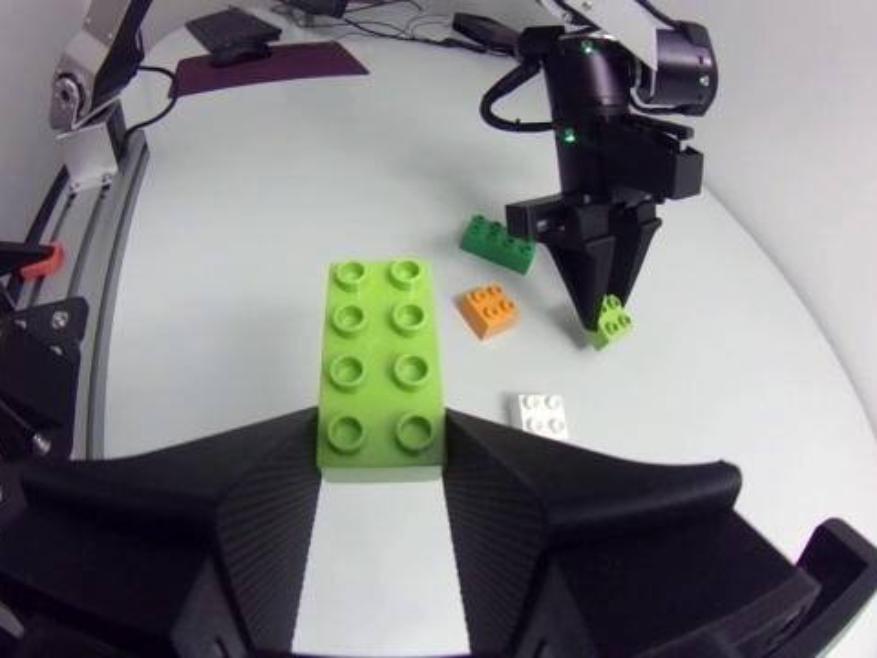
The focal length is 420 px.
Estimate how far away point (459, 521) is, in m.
0.081
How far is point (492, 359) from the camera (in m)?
0.292
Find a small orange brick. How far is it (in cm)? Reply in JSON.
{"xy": [486, 307], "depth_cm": 29.2}
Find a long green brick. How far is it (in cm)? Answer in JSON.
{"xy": [616, 326], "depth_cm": 27.5}
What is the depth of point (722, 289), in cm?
38.5
